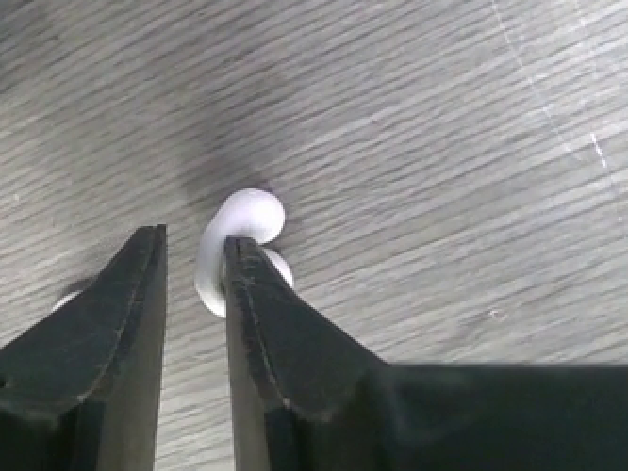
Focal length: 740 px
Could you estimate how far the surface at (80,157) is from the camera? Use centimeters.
Close to 15.7 centimeters.
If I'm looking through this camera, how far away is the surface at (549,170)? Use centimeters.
It's 15.7 centimeters away.
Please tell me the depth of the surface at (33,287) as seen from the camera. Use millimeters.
Maybe 170 millimeters.
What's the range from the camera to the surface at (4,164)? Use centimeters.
It's about 15.8 centimeters away.
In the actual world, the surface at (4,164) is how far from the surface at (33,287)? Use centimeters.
That's roughly 3.1 centimeters.
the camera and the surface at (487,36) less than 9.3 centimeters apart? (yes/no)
no
